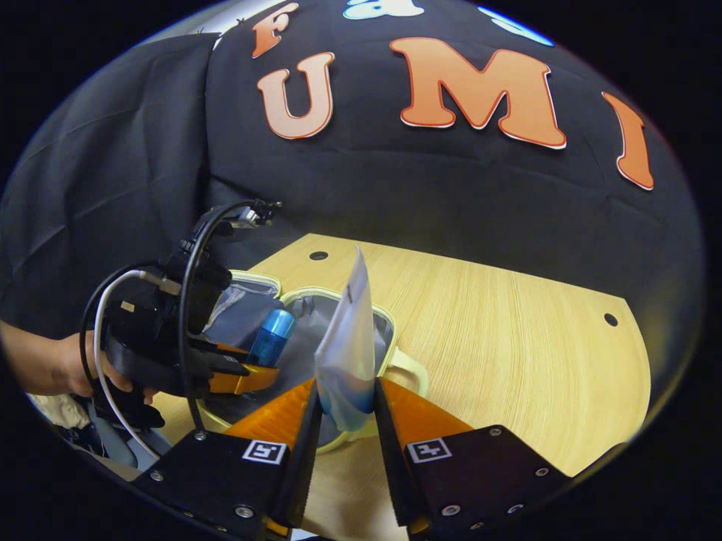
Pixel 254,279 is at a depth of forty-six centimetres.
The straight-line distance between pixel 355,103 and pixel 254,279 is fifty-two centimetres.
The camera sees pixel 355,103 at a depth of forty-five centimetres.
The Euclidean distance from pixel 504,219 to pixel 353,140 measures forty-two centimetres.
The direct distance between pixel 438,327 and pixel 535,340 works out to twenty-one centimetres.
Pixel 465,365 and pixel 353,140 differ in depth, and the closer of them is pixel 465,365.
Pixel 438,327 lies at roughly forty-two centimetres from the camera.
